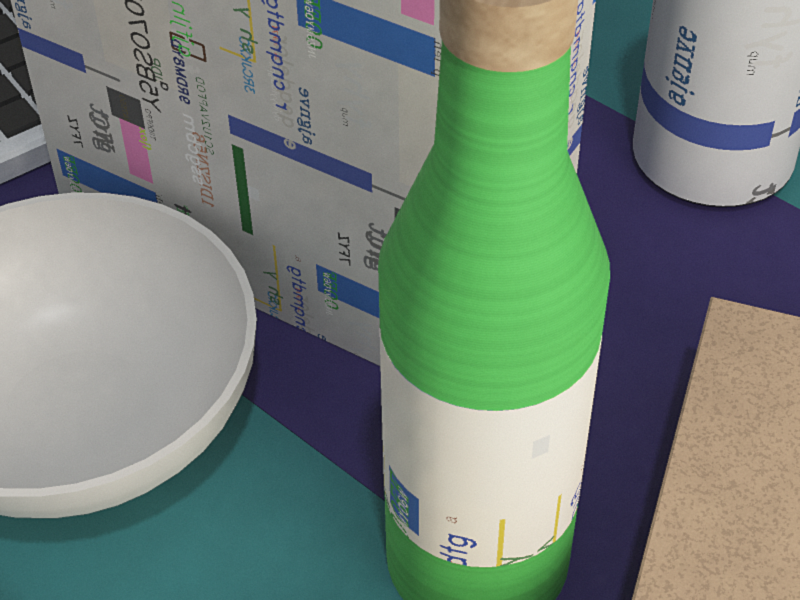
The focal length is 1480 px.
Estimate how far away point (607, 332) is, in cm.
55.0
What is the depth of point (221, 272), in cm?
52.3
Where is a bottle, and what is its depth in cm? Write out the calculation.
Position in the image: (491, 318)
Edges: (379, 300), (606, 300)
Size in the image = 606 - 379 = 227 px
Actual size ≈ 5.8 cm
Distance from the camera = focal length * actual size / size in the image = 1480 * 5.8 / 227 = 37.8 cm
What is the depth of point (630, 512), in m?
0.497
